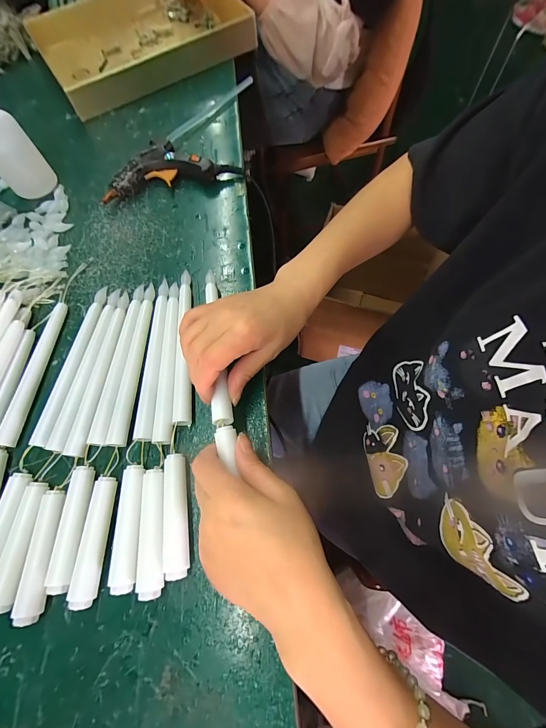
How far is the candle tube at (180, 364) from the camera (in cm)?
30.7
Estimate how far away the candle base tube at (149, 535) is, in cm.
24.4
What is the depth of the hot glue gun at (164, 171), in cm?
39.3
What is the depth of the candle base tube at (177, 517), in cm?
24.9
